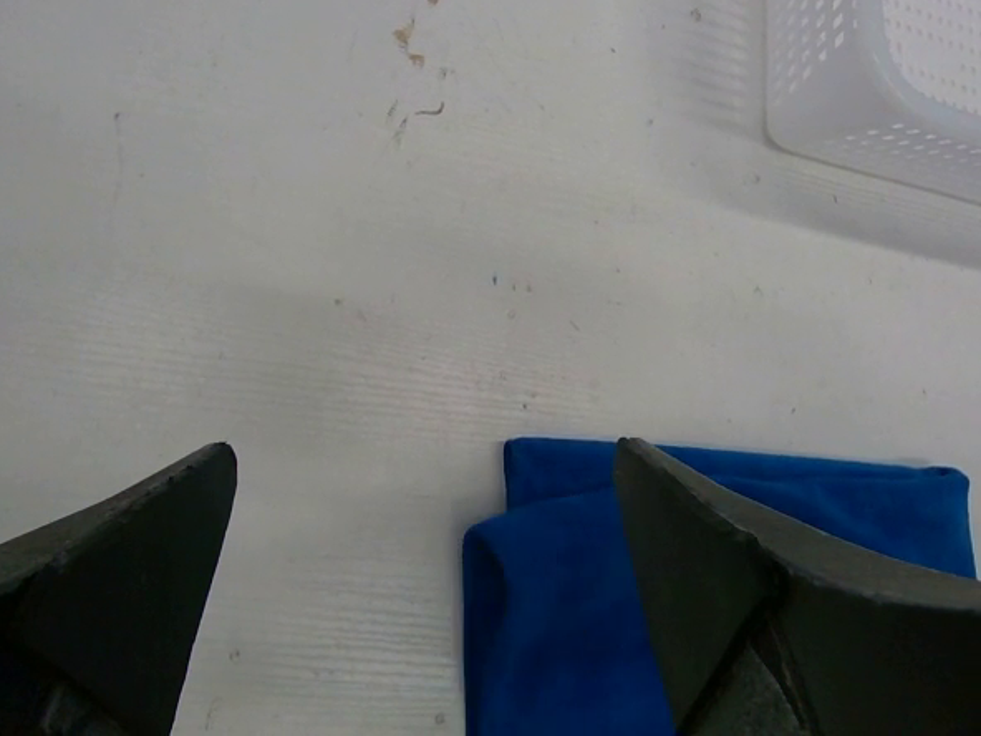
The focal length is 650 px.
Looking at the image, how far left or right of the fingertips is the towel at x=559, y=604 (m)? right: 0.053
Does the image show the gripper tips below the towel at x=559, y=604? no
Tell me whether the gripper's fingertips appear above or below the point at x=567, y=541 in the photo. above
